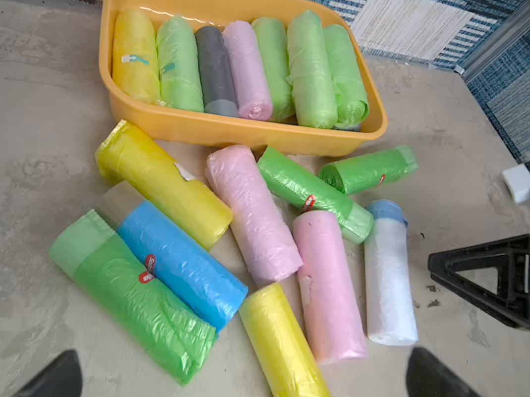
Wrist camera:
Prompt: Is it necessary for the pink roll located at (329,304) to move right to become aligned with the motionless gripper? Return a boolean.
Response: false

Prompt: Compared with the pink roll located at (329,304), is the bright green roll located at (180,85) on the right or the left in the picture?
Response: left

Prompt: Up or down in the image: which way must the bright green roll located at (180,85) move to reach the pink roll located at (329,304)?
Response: down

